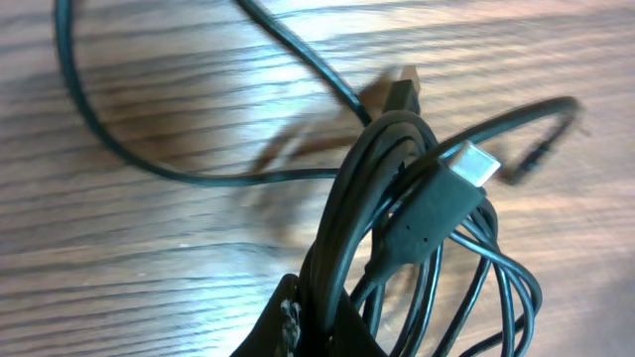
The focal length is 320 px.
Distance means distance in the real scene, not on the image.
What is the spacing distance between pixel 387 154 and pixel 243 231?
3.04 inches

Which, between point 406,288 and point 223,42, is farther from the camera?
point 406,288

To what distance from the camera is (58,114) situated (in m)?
0.106

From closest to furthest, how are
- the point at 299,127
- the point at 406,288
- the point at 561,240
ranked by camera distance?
the point at 299,127 → the point at 406,288 → the point at 561,240

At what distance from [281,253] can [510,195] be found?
13.2cm

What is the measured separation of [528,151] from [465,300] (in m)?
0.089

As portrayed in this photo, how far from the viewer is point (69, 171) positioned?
110 mm

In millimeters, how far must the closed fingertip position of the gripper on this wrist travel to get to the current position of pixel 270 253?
51

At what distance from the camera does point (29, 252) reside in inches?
4.44

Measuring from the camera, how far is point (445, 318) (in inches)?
7.42

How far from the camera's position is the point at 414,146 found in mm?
90

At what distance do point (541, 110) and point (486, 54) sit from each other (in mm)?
47

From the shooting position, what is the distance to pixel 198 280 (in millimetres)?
135

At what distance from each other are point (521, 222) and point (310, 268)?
160 mm

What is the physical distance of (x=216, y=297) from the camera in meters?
0.139

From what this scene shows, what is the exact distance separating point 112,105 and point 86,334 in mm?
91

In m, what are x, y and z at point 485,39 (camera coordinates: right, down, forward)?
(0.078, -0.065, 0.150)

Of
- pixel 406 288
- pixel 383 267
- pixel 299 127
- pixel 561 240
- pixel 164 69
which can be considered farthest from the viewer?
pixel 561 240

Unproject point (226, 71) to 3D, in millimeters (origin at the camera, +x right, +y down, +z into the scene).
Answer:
(-34, -39, 118)

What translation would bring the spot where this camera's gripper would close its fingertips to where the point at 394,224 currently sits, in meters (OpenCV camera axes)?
(0.018, -0.023, -0.021)

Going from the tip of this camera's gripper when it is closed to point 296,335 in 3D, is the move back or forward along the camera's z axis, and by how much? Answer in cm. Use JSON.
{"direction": "back", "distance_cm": 2.2}

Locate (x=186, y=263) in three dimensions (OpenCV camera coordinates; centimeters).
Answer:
(-5.4, 3.4, 13.1)

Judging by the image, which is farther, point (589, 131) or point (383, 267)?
point (589, 131)

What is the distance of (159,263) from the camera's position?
0.420ft

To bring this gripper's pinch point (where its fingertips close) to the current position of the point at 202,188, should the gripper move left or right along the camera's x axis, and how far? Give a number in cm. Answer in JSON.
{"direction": "left", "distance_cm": 4.4}

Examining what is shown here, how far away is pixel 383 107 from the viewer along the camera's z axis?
14.1cm

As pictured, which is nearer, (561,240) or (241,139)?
(241,139)
